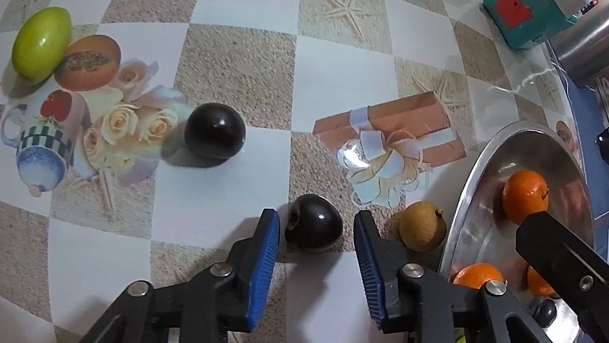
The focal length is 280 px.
The real-world width of the dark plum seen at column 312, row 222 is close to 25 millimetres.
Checking the teal box seen at column 524, row 3 against the steel bowl seen at column 464, row 200, the one with less depth is the steel bowl.
Seen from the camera, the small brown fruit seen at column 422, row 226 lies at a depth of 127 millimetres.
A straight line from the small brown fruit seen at column 422, row 226 to the steel bowl seen at column 464, row 200 would be 25 millimetres long.
